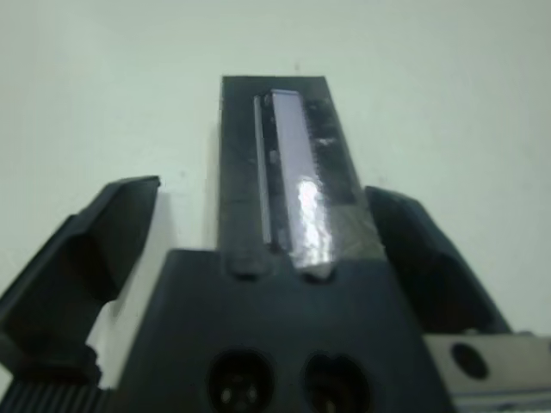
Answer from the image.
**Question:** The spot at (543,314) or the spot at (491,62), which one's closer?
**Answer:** That would be the spot at (543,314).

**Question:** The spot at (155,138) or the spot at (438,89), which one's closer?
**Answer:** That would be the spot at (155,138).

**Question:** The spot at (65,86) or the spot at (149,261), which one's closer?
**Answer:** That would be the spot at (149,261).

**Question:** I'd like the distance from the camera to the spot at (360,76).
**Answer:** About 0.155 metres from the camera.

